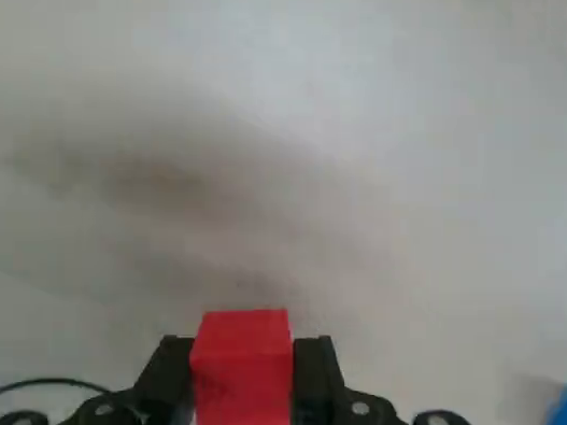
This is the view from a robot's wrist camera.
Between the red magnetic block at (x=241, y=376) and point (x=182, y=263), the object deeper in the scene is point (x=182, y=263).
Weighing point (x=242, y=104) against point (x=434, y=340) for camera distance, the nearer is point (x=242, y=104).
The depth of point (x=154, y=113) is 190mm.
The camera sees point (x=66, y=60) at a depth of 180mm.
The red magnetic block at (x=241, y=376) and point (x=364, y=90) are 139mm apart.
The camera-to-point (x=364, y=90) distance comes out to 198mm.
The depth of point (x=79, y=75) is 182mm.
